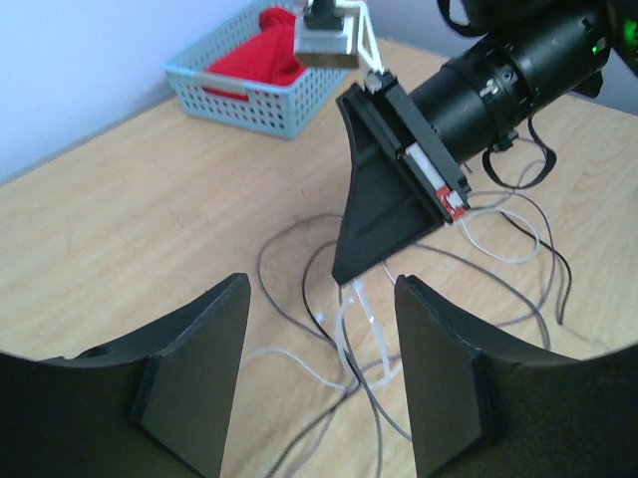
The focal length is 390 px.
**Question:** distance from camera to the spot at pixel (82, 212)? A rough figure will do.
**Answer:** That's 0.47 m.

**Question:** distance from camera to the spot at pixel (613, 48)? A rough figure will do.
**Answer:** That's 0.21 m.

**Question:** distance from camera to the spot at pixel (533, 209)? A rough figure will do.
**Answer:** That's 0.44 m.

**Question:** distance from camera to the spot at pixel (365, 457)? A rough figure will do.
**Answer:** That's 0.29 m.

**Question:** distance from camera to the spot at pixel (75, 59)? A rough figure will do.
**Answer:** That's 0.54 m.

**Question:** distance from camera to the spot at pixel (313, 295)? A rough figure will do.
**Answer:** That's 0.38 m.

